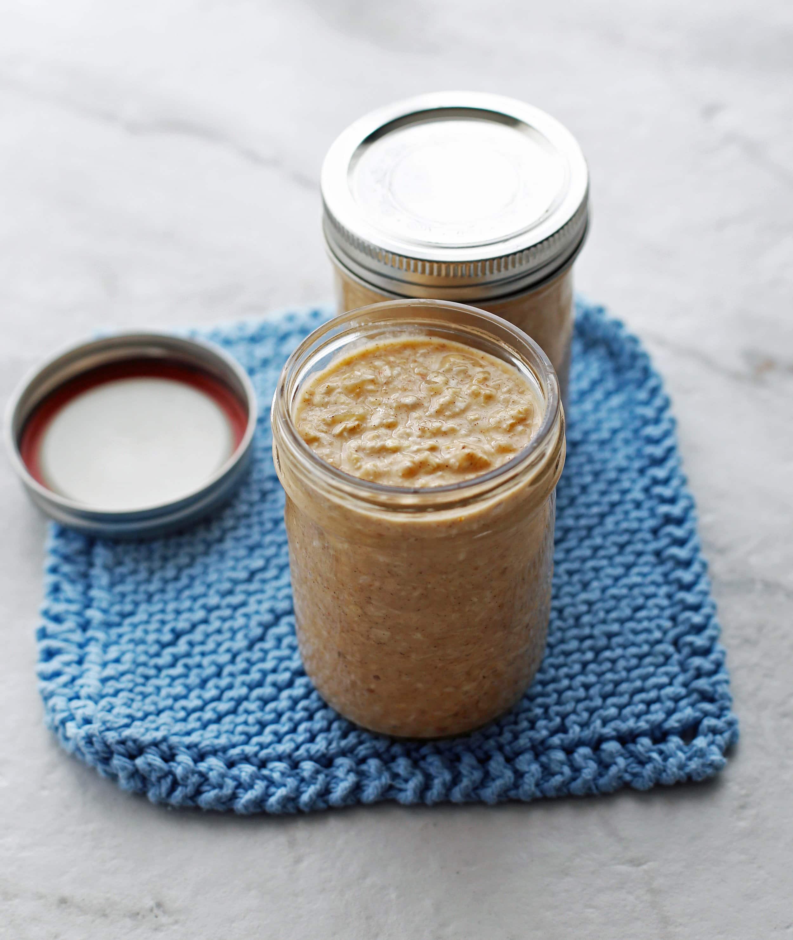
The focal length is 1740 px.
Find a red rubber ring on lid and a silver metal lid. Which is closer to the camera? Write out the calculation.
Red rubber ring on lid: pixel (117, 374), depth ≈ 55.1 cm
Silver metal lid: pixel (455, 197), depth ≈ 48.2 cm
Compare the depths: 48.2 < 55.1
Answer: silver metal lid
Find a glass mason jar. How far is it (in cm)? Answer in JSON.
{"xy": [422, 552], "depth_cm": 41.2}
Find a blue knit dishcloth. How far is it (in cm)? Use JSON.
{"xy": [254, 708], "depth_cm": 47.4}
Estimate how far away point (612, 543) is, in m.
0.507
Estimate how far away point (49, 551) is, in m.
0.509
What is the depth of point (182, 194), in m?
0.625
